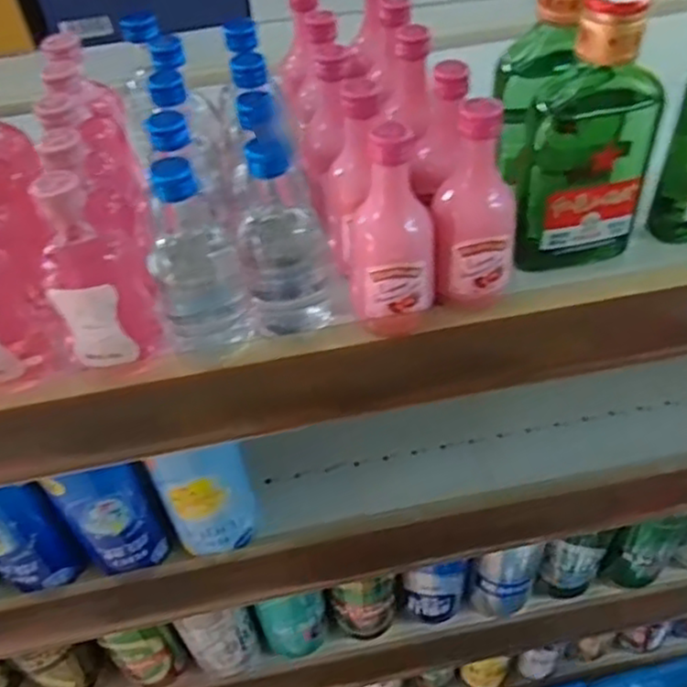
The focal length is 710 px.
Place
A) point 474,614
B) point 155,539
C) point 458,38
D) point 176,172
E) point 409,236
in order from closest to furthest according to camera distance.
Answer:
1. point 176,172
2. point 409,236
3. point 155,539
4. point 458,38
5. point 474,614

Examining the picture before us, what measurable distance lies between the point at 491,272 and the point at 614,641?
693mm

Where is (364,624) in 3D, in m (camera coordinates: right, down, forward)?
(0.019, 0.258, 0.653)

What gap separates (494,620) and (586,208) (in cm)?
47.9

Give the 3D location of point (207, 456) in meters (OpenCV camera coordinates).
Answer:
(-0.083, 0.069, 0.433)

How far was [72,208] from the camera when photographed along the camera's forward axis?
292 millimetres

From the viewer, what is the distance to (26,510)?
430 mm

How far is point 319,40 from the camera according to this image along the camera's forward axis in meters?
0.378

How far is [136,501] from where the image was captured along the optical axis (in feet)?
1.451

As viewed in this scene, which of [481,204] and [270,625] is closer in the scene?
[481,204]

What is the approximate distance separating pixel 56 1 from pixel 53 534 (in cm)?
41.8

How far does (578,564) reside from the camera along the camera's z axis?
0.641 m

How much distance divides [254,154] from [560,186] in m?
0.147

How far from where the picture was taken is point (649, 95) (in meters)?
0.315

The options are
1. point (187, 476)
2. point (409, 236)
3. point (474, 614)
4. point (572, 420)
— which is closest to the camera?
point (409, 236)

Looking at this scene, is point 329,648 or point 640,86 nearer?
point 640,86

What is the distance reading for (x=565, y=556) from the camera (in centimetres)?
64.4

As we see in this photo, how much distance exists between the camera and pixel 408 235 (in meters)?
0.318

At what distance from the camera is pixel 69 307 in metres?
0.311

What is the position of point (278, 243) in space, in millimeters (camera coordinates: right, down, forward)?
(-31, -49, 345)

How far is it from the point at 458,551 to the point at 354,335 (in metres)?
0.334

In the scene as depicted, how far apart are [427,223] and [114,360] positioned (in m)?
0.157

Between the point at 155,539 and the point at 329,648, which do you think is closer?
the point at 155,539
